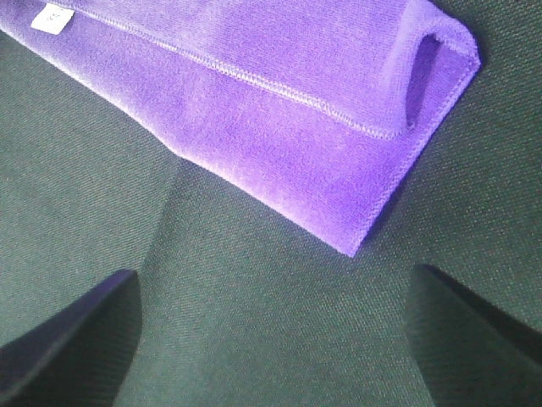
**Question:** Which is at a greater distance from the camera, pixel 200,332 or pixel 314,147? Tell me briefly.
**Answer:** Pixel 200,332, by depth.

**Question:** Depth estimate for pixel 345,19, please. (in mm) Tell me briefly.
**Answer:** Maybe 211 mm.

**Question:** which one is more distant pixel 423,41 or pixel 3,26
Tell me briefly.
**Answer:** Farther: pixel 3,26

**Question:** Is pixel 248,287 more remote from the camera than pixel 471,68? Return a boolean.
**Answer:** True

**Question:** Estimate the true distance between pixel 3,26 and pixel 248,287. (in mm) Answer in a sentence.
**Answer:** My estimate is 245 mm.

